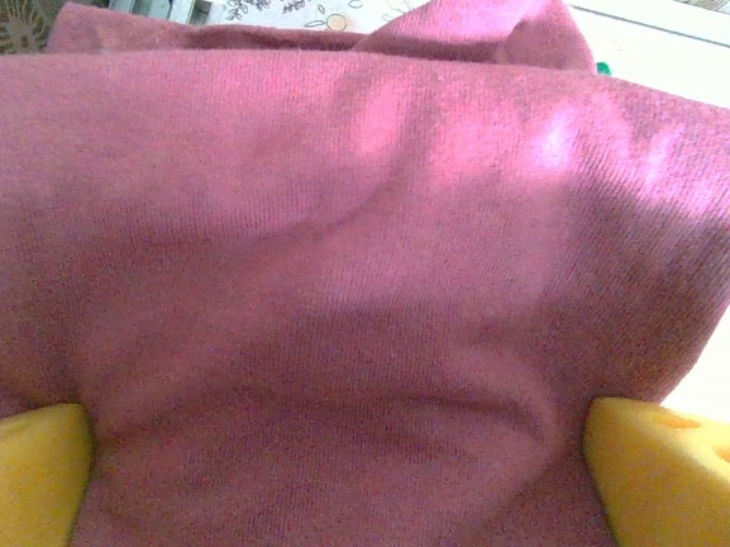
> The cloth seen at 329,328: lateral and vertical shift needed to align the TCP?
0.2 centimeters left, then 2.7 centimeters up.
> Let me know the depth of the cloth seen at 329,328.
About 7.6 centimeters.
